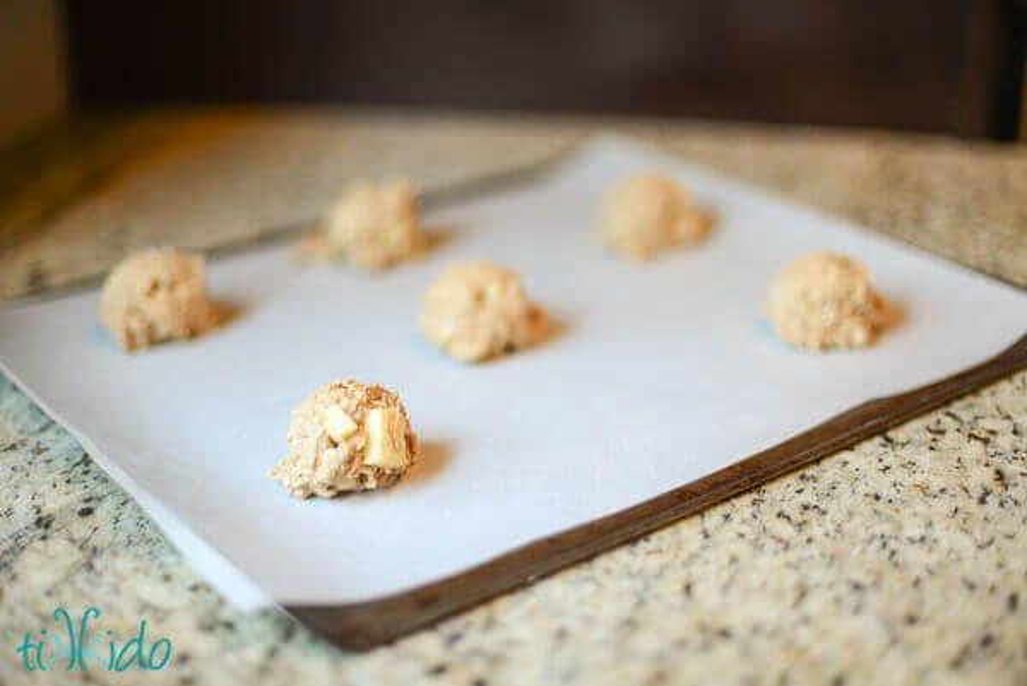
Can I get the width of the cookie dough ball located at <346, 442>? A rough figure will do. 5 cm
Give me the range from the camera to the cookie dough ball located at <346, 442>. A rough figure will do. 51 cm
